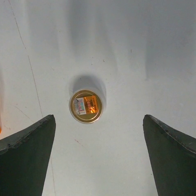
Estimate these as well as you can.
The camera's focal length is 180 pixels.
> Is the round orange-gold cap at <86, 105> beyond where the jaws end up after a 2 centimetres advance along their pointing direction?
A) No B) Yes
B
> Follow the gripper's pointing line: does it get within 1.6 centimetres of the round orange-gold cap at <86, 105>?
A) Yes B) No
B
